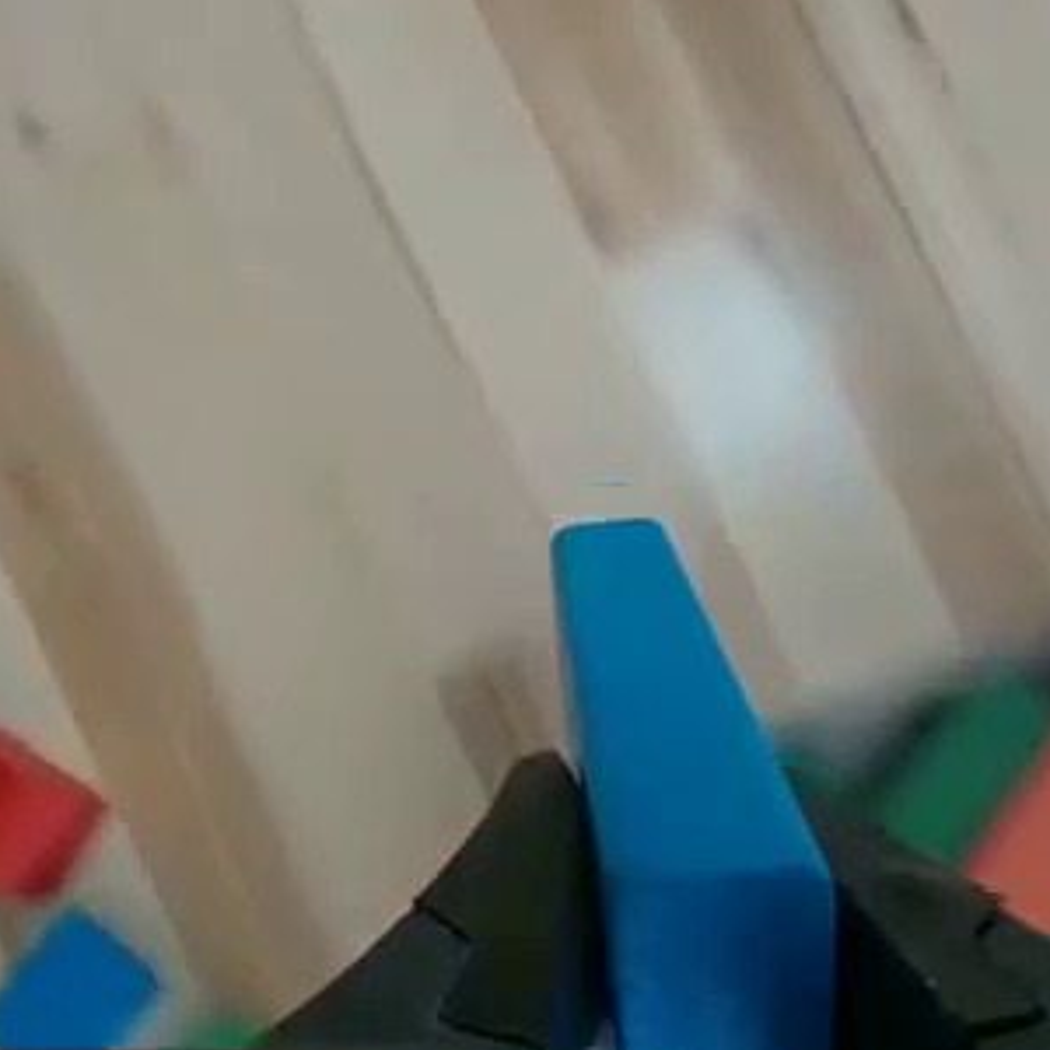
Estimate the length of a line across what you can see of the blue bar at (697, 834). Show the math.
Real span ≈ 1.5 cm
Opposite edges: (595, 849), (807, 820)
Apparent span = sqrt((807 - 595)^2 + (849 - 820)^2) = 214 px
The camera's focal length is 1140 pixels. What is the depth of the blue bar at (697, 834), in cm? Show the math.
Depth = focal length * real span / apparent span = 1140 * 1.5 / 214 = 8.0 cm
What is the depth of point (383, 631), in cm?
29.9
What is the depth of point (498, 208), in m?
0.301
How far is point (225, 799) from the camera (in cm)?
29.8
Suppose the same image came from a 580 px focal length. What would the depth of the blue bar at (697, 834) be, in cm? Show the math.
Depth = focal length * real span / apparent span = 580 * 1.5 / 214 = 4.1 cm
